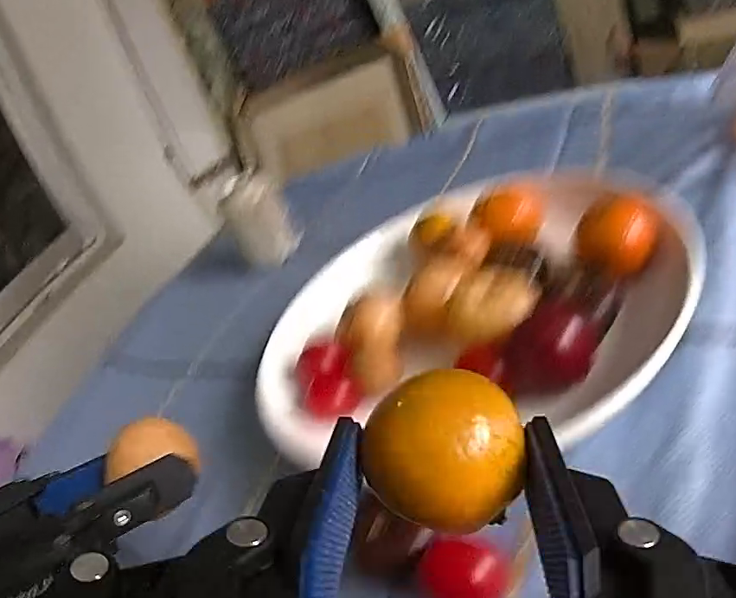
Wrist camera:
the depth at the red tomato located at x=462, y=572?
16.6 centimetres
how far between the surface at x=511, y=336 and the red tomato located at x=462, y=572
10.5 centimetres
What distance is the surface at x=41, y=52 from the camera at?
115.9 centimetres
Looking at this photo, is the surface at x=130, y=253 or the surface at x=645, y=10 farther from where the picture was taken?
the surface at x=130, y=253
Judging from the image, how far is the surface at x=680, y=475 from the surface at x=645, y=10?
133.2 centimetres
